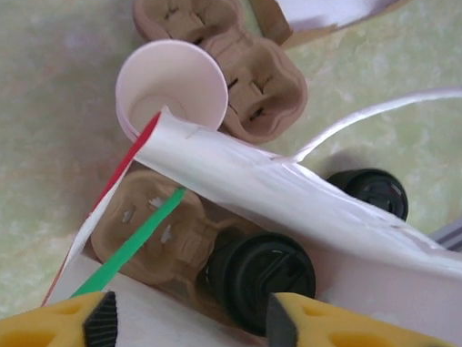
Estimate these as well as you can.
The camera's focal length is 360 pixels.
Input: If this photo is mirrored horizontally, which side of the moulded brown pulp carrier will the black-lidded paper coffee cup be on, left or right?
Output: Left
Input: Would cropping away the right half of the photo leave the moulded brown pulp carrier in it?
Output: Yes
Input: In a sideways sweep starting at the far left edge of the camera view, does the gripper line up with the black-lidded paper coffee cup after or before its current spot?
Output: After
